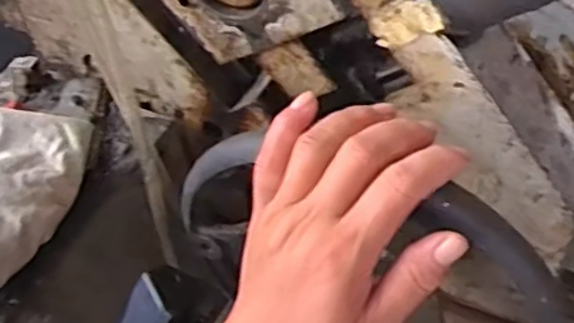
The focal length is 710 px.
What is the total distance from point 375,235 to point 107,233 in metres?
0.217

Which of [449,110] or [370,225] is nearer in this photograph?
[370,225]

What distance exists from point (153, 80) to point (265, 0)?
133 mm

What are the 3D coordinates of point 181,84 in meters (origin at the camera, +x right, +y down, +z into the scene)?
(-0.070, -0.052, 0.479)

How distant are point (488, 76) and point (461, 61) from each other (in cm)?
1.8

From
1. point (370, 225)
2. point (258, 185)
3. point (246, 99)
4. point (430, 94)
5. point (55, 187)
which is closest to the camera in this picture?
point (370, 225)

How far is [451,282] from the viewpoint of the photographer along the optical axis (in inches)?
19.37

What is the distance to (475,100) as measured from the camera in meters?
0.367

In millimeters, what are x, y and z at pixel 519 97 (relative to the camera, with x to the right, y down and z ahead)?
(127, -35, 378)

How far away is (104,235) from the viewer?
456mm

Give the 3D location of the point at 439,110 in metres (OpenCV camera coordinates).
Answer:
(0.084, -0.028, 0.384)

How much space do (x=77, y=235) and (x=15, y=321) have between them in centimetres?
5.7

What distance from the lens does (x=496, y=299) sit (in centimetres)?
49.5

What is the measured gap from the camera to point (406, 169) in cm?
30.2

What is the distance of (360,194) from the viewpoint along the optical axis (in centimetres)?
30.6

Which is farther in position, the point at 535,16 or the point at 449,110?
the point at 535,16

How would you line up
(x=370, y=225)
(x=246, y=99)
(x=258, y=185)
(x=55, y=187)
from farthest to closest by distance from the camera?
1. (x=246, y=99)
2. (x=55, y=187)
3. (x=258, y=185)
4. (x=370, y=225)

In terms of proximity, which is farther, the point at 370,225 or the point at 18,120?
the point at 18,120

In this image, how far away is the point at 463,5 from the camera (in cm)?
32.7

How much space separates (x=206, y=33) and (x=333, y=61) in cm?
8.2

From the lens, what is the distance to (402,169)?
30.2 cm

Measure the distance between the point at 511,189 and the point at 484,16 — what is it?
4.70 inches

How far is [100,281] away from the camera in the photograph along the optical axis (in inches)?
18.38
